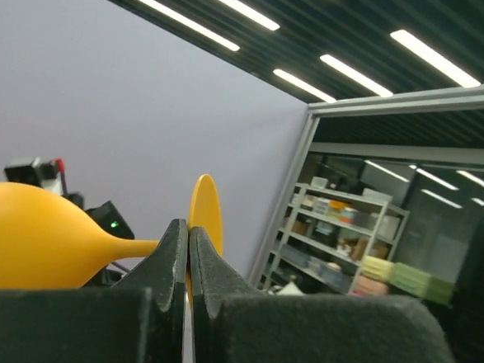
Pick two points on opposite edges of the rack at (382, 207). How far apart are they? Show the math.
Physical span ~ 125.4 cm
Opposite edges: (327, 285), (346, 193)
Span in pixels = sqrt((346 - 327)**2 + (285 - 193)**2) = 94 px
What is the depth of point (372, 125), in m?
4.52
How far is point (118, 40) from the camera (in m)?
0.77
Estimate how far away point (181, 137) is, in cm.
85.6
